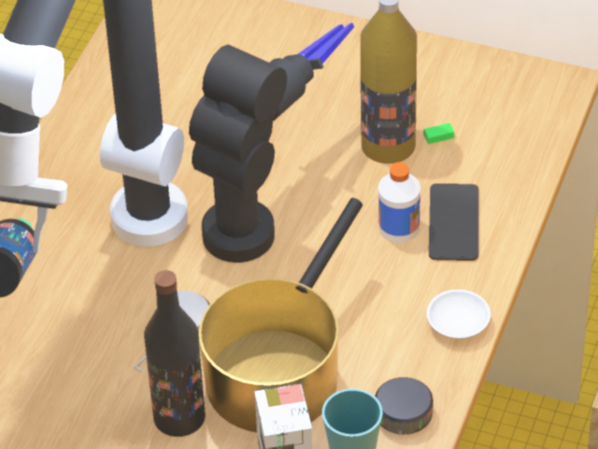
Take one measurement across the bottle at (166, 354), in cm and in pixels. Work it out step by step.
Real size: about 7.6 cm
Edges: (145, 356), (199, 351)
Apparent size = sqrt((199 - 145)^2 + (356 - 351)^2) = 54 px
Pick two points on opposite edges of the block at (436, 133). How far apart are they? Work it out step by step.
Real size: about 4.7 cm
Edges: (424, 137), (452, 130)
Apparent size = sqrt((452 - 424)^2 + (137 - 130)^2) = 29 px
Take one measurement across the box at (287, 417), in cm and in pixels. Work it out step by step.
Real size: about 7.4 cm
Edges: (256, 419), (308, 416)
Apparent size = sqrt((308 - 256)^2 + (419 - 416)^2) = 52 px
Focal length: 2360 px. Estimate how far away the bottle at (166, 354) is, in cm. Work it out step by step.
Distance = focal length * real size / apparent size = 2360 * 7.6 / 54 = 332.1 cm
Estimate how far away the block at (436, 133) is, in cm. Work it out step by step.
Distance = focal length * real size / apparent size = 2360 * 4.7 / 29 = 382.5 cm
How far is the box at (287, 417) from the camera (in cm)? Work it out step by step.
Distance = focal length * real size / apparent size = 2360 * 7.4 / 52 = 335.8 cm
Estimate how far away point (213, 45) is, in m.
3.961
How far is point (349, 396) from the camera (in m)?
3.309
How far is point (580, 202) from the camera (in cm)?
413.2
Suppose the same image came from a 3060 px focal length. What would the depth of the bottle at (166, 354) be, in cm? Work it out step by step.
Distance = focal length * real size / apparent size = 3060 * 7.6 / 54 = 430.7 cm
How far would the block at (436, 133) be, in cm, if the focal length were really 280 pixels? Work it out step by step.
Distance = focal length * real size / apparent size = 280 * 4.7 / 29 = 45.4 cm
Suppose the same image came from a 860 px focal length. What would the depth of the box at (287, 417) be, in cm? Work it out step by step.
Distance = focal length * real size / apparent size = 860 * 7.4 / 52 = 122.4 cm
